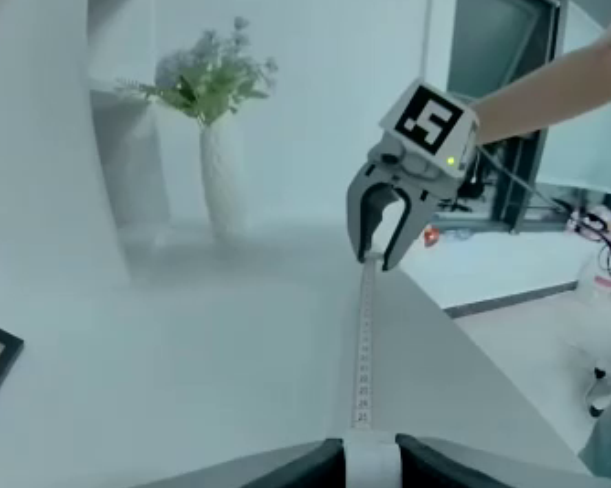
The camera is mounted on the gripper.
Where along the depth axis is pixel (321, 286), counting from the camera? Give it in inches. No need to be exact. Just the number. 13
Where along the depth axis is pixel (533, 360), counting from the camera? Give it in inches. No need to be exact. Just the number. 42
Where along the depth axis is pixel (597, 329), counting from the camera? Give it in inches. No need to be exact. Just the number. 47
